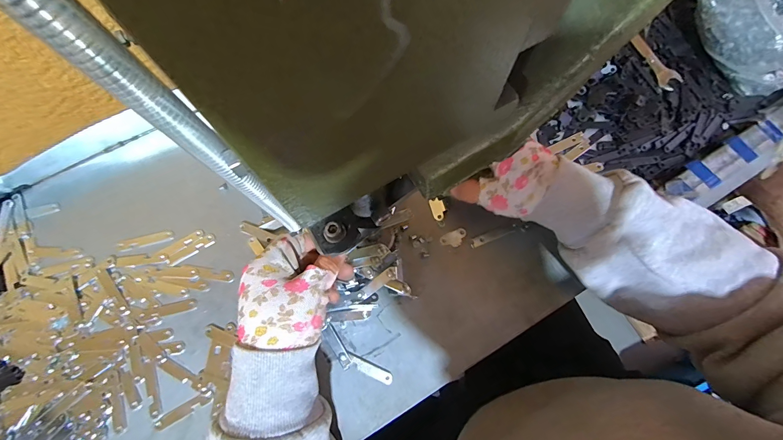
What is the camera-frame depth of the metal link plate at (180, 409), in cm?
30.9
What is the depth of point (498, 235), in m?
0.358
